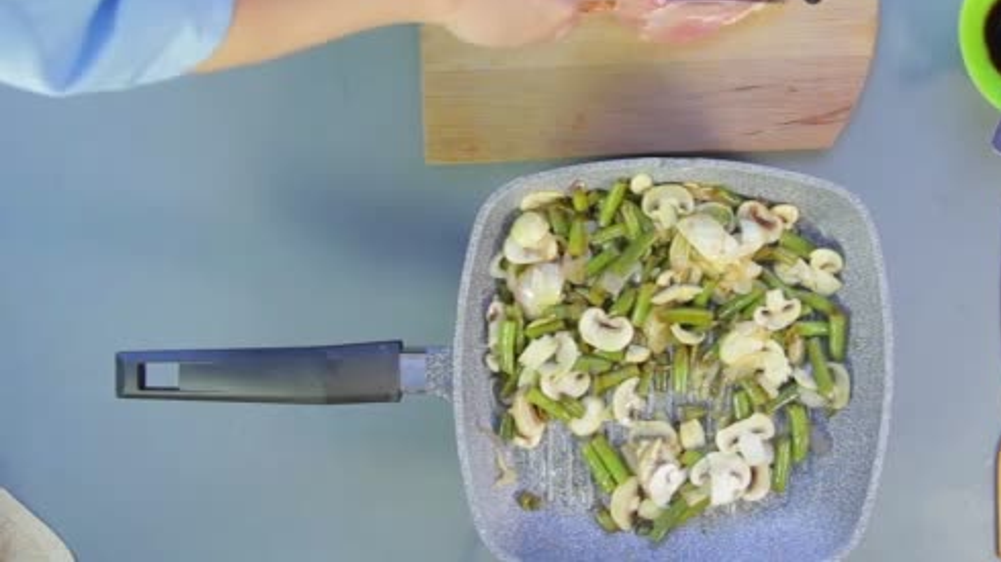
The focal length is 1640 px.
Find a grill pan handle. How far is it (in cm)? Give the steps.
Location: (272, 375)
Edge pixels: (117, 375), (423, 370)
Apparent span = √((423 − 117)² + (375 − 370)²) = 306 px
Real span ≈ 19.6 cm
Distance = focal length × real span ÷ apparent span = 1640 × 19.6 ÷ 306 = 105.0 cm
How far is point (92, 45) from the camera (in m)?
0.829
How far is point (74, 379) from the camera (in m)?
1.204
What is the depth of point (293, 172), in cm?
119.2
